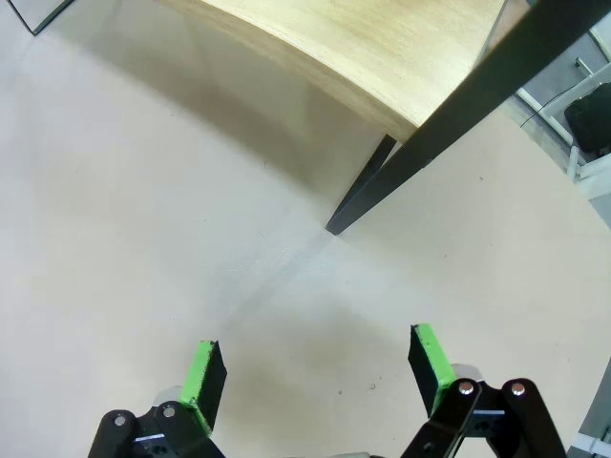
By my estimate, pixel x=230, y=385 is 22.8 cm from the camera.
As the crow flies, pixel x=240, y=57 to pixel x=230, y=385 is 27.0 cm.
Looking through the camera, pixel x=97, y=265 is about 22.8 cm away.
The distance separating pixel x=97, y=265 and pixel x=586, y=213 is roughly 49.1 cm.
Pixel x=240, y=57 has a depth from the camera of 27.1 cm.
